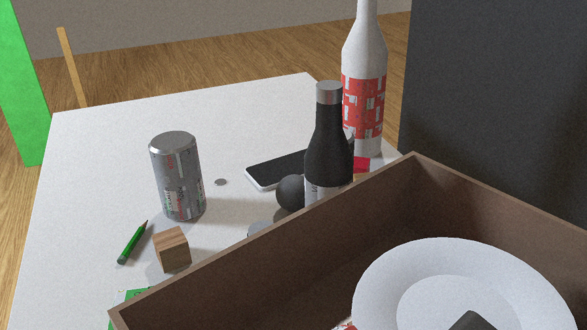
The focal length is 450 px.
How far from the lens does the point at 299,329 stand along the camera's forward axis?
0.495 m

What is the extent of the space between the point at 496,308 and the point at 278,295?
227 mm

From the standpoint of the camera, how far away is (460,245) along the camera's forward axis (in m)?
0.463

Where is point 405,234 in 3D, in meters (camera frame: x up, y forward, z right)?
(-0.096, 0.623, 0.155)

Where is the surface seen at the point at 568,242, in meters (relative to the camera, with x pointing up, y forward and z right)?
(-0.078, 0.454, 0.277)

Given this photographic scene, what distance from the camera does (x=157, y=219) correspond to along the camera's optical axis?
67.8 centimetres

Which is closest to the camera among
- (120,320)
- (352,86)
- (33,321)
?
(120,320)

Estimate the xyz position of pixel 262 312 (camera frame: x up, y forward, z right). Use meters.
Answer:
(-0.166, 0.506, -0.035)

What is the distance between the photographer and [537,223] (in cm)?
47.4

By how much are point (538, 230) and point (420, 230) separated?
167 millimetres

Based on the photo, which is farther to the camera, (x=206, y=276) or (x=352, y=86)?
(x=352, y=86)

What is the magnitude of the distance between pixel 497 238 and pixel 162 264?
407 millimetres

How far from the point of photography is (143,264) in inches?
23.53

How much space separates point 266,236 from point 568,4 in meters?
0.701

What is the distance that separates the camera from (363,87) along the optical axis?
2.416 feet

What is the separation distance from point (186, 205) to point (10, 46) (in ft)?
7.164

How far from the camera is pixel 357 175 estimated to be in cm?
69.6

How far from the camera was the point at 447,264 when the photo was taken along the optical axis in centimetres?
45.2

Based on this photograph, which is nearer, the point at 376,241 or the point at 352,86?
the point at 376,241

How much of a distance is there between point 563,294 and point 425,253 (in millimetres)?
160

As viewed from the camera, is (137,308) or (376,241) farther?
(376,241)

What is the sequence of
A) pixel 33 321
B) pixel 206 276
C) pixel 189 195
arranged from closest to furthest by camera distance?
pixel 206 276, pixel 33 321, pixel 189 195

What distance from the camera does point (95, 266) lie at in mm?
598
